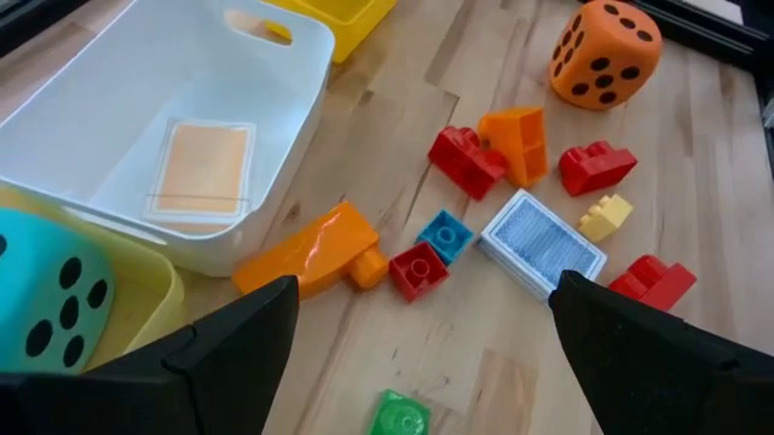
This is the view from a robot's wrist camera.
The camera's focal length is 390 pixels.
**Question:** Where does the orange block at (512, 131) sit relative to the end effector, in its frame, along all three axes?
**Answer:** 9.3 cm to the right; 1.4 cm up; 24.4 cm forward

**Question:** Say whether the arm needs to shift left or right to align with the white tray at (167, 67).
**Answer:** left

**Question:** Self-check: in my camera frame, up or down to aim at the white tray?
**Answer:** up

**Question:** What is the forward (approach-axis) distance from the jaw tips to the white tray?
**Answer:** approx. 24.1 cm

**Question:** the small red block at (417, 270) less than 30 cm from the end effector fingertips
**Answer:** yep

**Question:** In order to align with the blue block at (448, 235), should the arm translate left or right?
**Answer:** right

**Question:** Tell me how much farther the gripper must advance to line up with the blue block at (448, 235).
**Answer:** approx. 18.3 cm

